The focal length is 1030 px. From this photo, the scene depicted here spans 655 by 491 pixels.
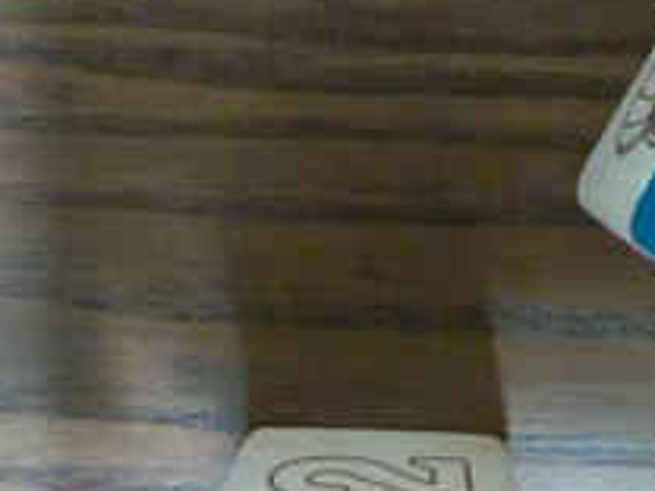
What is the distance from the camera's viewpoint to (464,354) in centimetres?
11.5

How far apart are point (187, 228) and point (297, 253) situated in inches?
0.49

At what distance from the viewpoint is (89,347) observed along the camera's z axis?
119 millimetres

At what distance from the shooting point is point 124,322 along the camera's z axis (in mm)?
118

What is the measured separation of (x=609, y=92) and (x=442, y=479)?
0.045m

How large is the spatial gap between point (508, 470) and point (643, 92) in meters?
0.042

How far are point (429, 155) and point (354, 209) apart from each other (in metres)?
0.010

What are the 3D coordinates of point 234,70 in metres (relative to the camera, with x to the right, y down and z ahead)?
(-0.010, -0.019, 0.113)

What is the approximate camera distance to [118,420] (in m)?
0.120

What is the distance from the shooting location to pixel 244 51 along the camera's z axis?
112 mm

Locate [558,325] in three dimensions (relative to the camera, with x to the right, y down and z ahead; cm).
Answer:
(2.6, 0.9, 11.4)

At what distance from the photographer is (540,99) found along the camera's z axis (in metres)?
0.110

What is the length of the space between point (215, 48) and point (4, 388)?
0.148ft

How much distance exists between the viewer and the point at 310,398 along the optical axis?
118 millimetres

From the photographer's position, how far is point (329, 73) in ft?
0.367

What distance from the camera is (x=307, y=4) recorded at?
11.1 cm

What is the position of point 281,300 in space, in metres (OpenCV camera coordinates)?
(-0.005, 0.006, 0.116)

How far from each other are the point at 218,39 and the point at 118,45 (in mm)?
11
